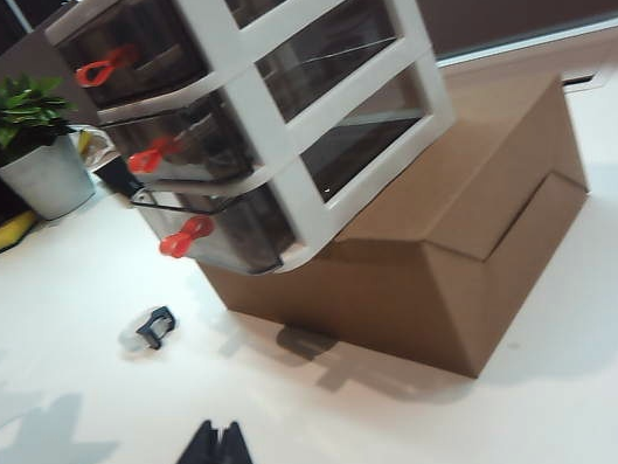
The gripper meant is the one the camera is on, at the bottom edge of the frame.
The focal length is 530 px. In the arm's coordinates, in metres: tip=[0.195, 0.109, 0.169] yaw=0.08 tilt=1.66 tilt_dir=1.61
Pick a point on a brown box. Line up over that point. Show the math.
Brown box: at (424, 279)
Going straight down, the gripper lands: below the picture
Error right in the picture ≈ 0.050 m
Error up in the picture ≈ 0.155 m
Picture right, in the arm's axes = (cos(yaw), sin(yaw)) = (cos(0.08), sin(0.08)) = (0.997, 0.080)
Picture up, in the arm's axes = (-sin(yaw), cos(yaw)) = (-0.080, 0.997)
Move = error right * picture right + error up * picture up = 0.050 * (0.997, 0.080) + 0.155 * (-0.080, 0.997) = (0.037, 0.159) m
Goal = tip + move = (0.195, 0.109) + (0.037, 0.159) = (0.232, 0.268) m
Distance to move = sqrt(0.037^2 + 0.159^2) = 0.163 m
Lined up before moving (within 0.02 m)? 0.163 >= 0.02, so no
